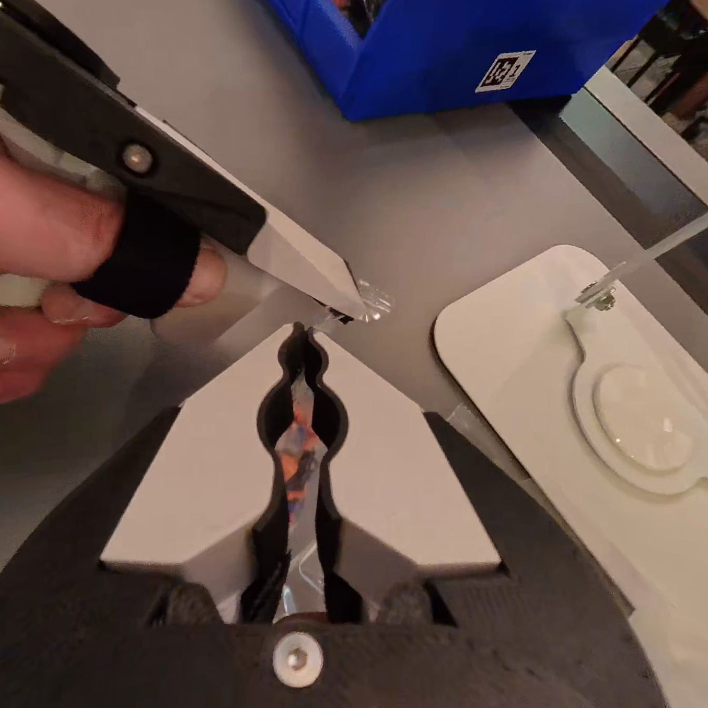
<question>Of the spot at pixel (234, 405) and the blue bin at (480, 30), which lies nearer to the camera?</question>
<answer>spot at pixel (234, 405)</answer>
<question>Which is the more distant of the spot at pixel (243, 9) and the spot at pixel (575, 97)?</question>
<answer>spot at pixel (575, 97)</answer>
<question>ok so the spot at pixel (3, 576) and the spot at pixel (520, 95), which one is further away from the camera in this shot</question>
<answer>spot at pixel (520, 95)</answer>
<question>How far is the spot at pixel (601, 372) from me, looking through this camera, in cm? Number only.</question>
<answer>27</answer>
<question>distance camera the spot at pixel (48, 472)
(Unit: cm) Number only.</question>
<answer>15</answer>
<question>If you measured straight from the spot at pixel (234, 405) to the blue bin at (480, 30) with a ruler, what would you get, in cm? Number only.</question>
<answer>32</answer>
